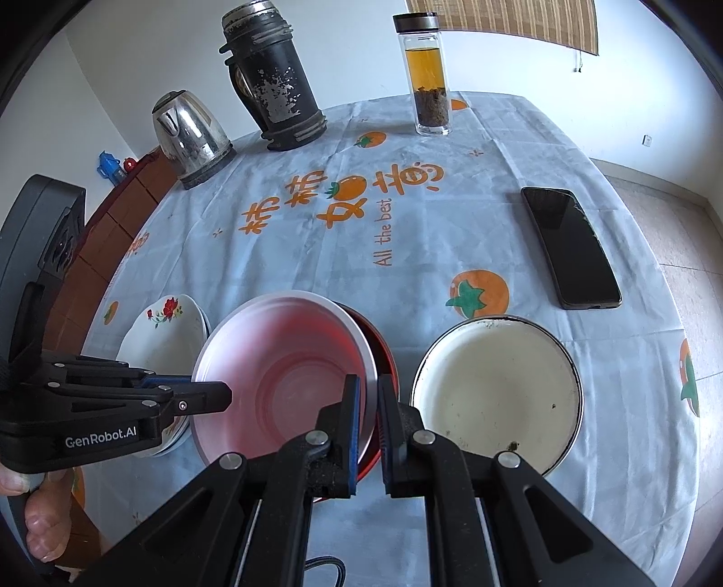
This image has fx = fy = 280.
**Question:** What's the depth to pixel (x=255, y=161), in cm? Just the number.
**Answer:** 48.2

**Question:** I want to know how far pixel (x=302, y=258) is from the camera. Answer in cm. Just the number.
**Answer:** 29.1

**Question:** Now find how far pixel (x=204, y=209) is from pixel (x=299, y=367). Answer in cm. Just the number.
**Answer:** 42.5

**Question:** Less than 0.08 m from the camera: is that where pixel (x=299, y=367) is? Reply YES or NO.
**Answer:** NO.

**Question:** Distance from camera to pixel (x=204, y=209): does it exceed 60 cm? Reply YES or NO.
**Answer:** NO.

